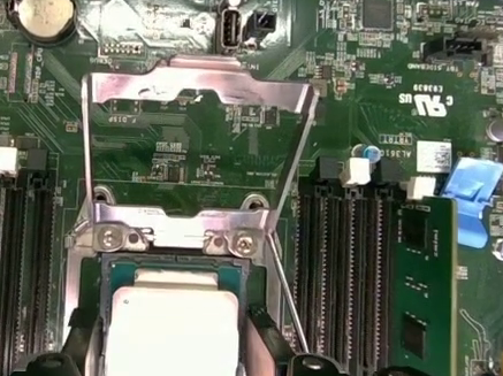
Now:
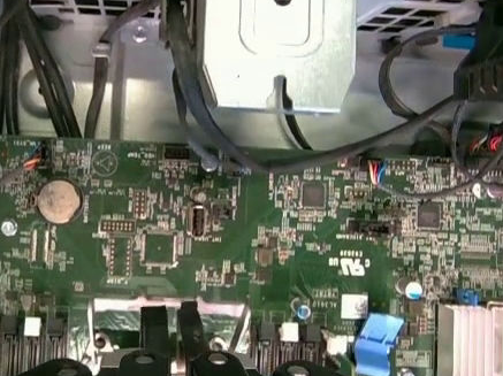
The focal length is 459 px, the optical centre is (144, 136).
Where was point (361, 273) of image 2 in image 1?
[442, 113]
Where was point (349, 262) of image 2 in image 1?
[425, 99]
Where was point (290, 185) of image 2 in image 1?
[347, 0]
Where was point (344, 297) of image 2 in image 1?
[421, 144]
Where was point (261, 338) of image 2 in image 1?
[318, 180]
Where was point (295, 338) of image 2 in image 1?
[365, 178]
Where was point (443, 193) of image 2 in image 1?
out of view
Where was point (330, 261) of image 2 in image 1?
[402, 97]
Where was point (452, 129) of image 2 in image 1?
out of view
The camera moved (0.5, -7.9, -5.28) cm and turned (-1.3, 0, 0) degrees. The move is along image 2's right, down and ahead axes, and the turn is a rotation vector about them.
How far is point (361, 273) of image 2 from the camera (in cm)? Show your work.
Match in image 1: (442, 113)
Lens distortion: small
Without the rotation = (442, 113) rotated by (1.3, 0, 0) degrees = (442, 103)
Shift in y = 103 − 273 = -170 px
Pixels from centre = 103 − 136 = -33 px
Depth = (focal length × move down − pixels from centre × move ahead) / shift = (459 × (-7.9) − (-33) × (-5.28)) / (-170) = (-3626.1 − 174.24) / (-170) = -3800.34 / (-170) = 22.4 cm
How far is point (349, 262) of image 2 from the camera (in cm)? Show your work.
Match in image 1: (425, 99)
Lens distortion: small
Without the rotation = (425, 99) rotated by (1.3, 0, 0) degrees = (426, 88)
Shift in y = 88 − 262 = -174 px
Pixels from centre = 88 − 136 = -48 px
Depth = (focal length × move down − pixels from centre × move ahead) / shift = (459 × (-7.9) − (-48) × (-5.28)) / (-174) = (-3626.1 − 253.44) / (-174) = -3879.54 / (-174) = 22.3 cm
